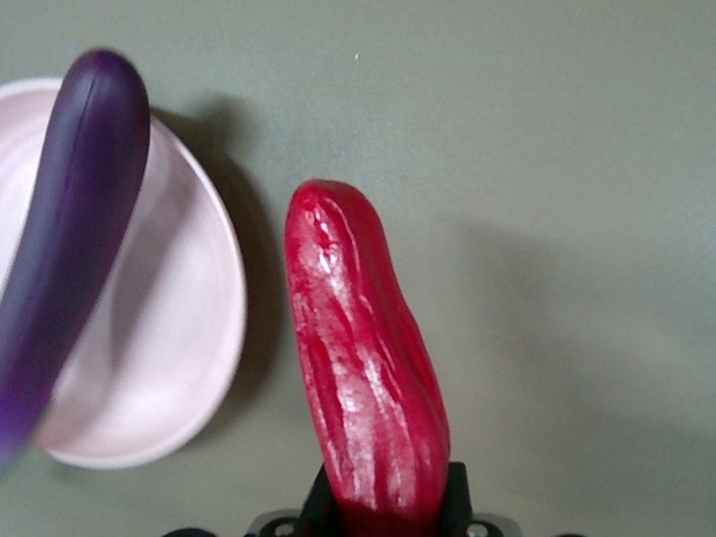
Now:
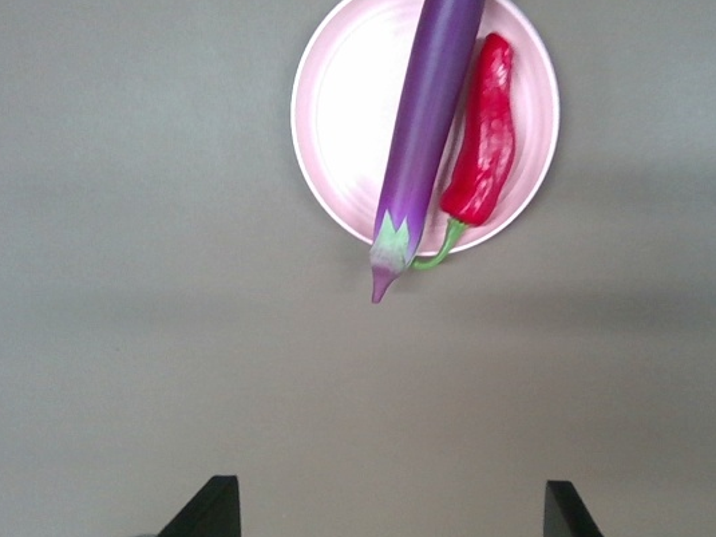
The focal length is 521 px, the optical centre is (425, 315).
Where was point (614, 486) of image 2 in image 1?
out of view
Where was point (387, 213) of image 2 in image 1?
out of view
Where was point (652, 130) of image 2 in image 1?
hidden
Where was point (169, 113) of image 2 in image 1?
out of view
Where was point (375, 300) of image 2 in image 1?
out of view
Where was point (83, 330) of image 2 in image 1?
out of view
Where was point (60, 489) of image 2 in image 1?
out of view
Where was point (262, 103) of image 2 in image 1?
out of view
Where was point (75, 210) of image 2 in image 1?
out of view
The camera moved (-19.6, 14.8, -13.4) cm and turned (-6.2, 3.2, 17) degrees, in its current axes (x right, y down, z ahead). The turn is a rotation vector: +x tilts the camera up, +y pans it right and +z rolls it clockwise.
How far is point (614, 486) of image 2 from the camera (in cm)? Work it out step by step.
Match in image 1: out of view, so can't triangulate
Estimated depth ≈ 49.1 cm
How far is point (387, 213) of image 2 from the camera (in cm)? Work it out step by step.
Match in image 1: out of view, so can't triangulate
Estimated depth ≈ 37.5 cm
